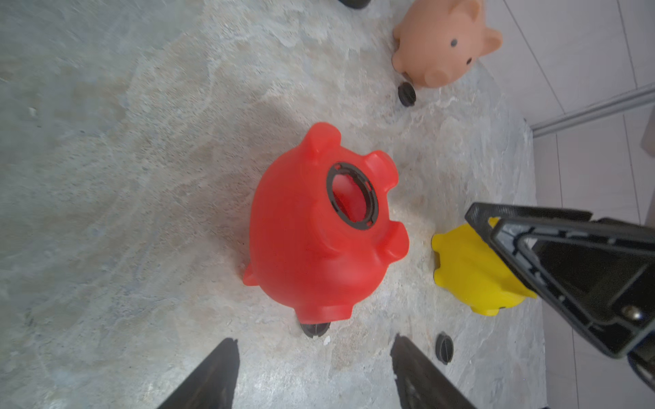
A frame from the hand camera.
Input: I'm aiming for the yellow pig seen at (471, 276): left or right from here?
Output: The yellow pig seen at (471, 276)? right.
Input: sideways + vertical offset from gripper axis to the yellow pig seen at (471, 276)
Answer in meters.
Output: The in-plane displacement from the gripper axis to the yellow pig seen at (471, 276) amounts to 0.196 meters to the right and 0.108 meters down.
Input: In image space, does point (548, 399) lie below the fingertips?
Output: Yes.
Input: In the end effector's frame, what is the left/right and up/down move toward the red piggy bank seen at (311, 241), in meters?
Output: Shift 0.003 meters to the left and 0.027 meters up.
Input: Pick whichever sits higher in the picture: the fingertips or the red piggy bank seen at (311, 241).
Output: The red piggy bank seen at (311, 241) is higher in the picture.
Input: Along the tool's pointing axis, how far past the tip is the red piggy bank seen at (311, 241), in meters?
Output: Around 0.032 meters to go.
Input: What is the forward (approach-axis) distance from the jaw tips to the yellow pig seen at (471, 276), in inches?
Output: The yellow pig seen at (471, 276): 6.4 inches.
